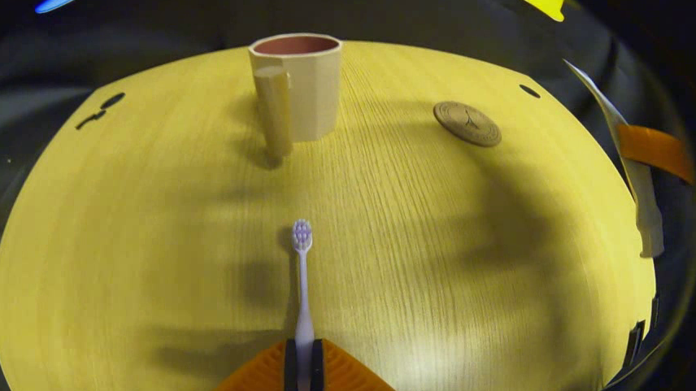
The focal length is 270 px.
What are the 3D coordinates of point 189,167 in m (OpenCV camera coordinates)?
(-0.144, -0.035, 0.209)

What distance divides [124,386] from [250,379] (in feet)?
0.44

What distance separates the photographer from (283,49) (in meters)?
0.21

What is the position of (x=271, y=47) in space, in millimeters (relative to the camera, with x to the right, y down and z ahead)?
(-62, -160, 200)

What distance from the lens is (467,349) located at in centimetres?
14.0

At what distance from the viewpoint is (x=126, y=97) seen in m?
0.29

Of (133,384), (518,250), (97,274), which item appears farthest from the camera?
(518,250)

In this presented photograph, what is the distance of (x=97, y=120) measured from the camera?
25.5 centimetres

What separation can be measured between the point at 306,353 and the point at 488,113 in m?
0.39

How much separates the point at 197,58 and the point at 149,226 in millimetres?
410

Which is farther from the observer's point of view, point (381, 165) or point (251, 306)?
point (381, 165)

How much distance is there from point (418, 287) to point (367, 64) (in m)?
0.37

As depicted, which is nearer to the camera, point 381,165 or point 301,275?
point 301,275

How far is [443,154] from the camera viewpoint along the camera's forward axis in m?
0.25

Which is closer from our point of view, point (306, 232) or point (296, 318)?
point (296, 318)

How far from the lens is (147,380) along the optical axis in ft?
0.30

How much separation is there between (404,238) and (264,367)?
0.14 m

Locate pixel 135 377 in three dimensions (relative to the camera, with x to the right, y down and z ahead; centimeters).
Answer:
(-14.4, 14.1, 9.0)

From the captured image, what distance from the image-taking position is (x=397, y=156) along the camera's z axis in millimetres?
241

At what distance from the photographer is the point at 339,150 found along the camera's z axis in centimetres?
23.7

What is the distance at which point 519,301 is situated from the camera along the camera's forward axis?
16.7cm

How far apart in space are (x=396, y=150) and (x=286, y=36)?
0.16 meters

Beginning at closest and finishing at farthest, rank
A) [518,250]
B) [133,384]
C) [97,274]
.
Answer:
[133,384], [97,274], [518,250]
